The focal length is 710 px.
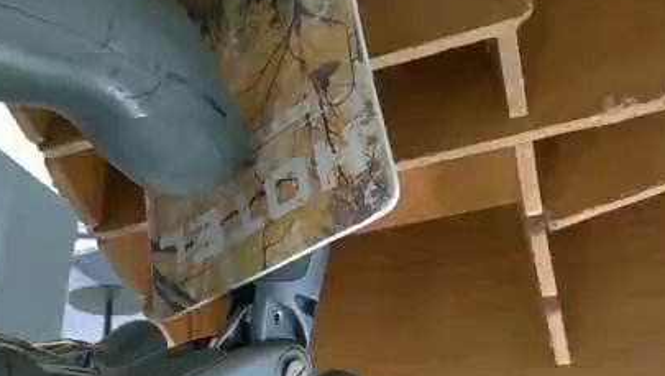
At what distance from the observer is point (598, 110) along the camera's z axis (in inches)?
6.35

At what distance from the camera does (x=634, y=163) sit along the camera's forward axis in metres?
0.181

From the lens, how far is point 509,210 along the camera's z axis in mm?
243

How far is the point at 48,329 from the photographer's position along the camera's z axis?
4.013ft

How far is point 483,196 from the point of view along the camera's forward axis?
23.6 cm

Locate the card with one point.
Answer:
[288, 138]

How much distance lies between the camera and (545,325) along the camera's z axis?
0.727 feet
